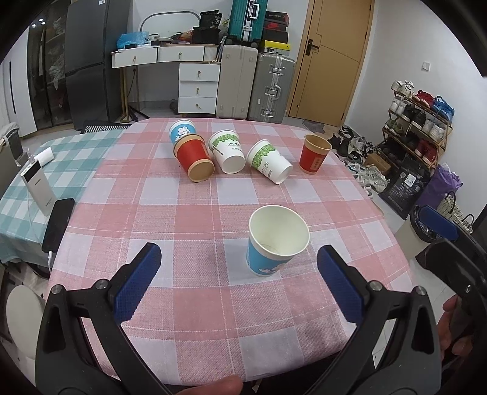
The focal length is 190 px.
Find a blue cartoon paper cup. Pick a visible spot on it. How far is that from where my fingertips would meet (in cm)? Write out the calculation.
Where the fingertips would meet: at (238, 239), depth ~ 13.1 cm
Blue cartoon paper cup: at (275, 242), depth ~ 25.7 cm
Forward = object depth - fingertip depth = 25.7 - 13.1 = 12.6 cm
Right of the fingertips ~ 5.3 cm
Down from the fingertips ~ 3.9 cm
Total distance = sqrt(forward**2 + right**2 + down**2) = sqrt(12.6**2 + 5.3**2 + 3.9**2) = 14.2 cm
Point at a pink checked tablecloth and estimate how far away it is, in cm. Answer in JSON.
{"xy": [188, 219], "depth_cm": 30.7}
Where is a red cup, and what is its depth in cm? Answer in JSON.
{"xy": [314, 153], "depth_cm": 41.6}
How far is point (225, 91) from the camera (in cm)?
150.4
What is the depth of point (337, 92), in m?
2.065
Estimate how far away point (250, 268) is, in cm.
25.7
